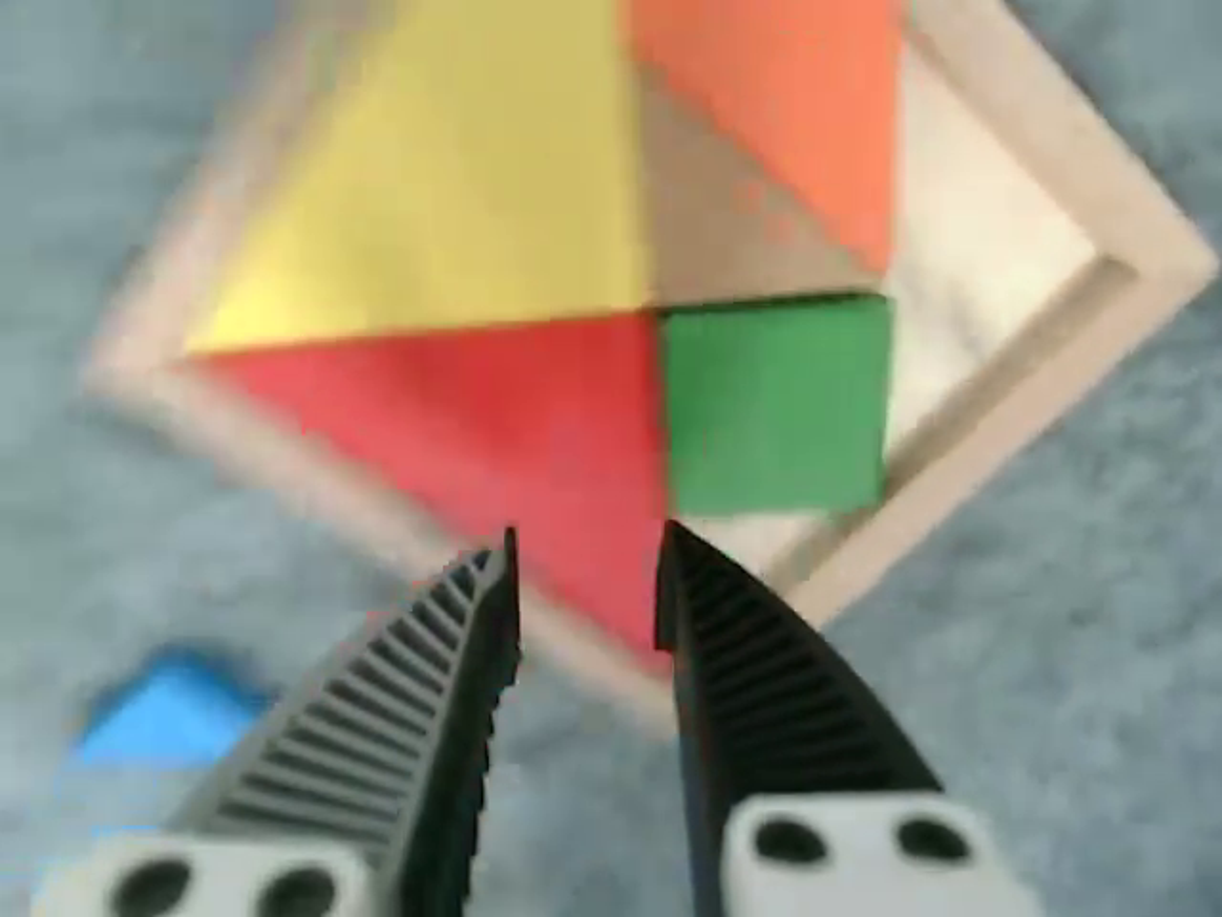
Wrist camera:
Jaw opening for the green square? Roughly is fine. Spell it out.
Four centimetres
